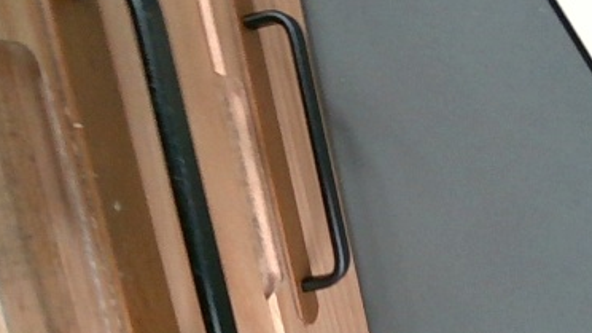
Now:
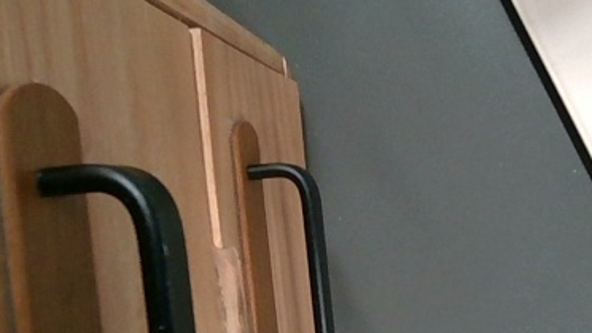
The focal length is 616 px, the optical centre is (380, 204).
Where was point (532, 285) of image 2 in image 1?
[514, 118]
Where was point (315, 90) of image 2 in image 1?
out of view
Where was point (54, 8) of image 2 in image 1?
out of view
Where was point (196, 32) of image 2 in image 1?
out of view
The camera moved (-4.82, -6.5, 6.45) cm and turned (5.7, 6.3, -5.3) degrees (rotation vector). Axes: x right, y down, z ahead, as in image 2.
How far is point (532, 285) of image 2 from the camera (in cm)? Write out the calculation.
Same point in image 1: (514, 118)
Lens distortion: small
With the camera's turn undone = (514, 118) rotated by (-5.7, -6.3, 5.3) degrees = (448, 190)
Disparity in y = 190 - 285 = -95 px
Pixels from centre = 190 - 204 = -14 px
Depth = (focal length · move down - pixels from centre · move ahead) / disparity = (616 · (-6.5) - (-14) · 6.45) / (-95) = (-4004 - (-90.3)) / (-95) = -3913.7 / (-95) = 41.2 cm
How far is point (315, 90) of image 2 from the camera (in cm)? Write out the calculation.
Same point in image 1: out of view, so can't triangulate
Depth by eye ≈ 42.1 cm
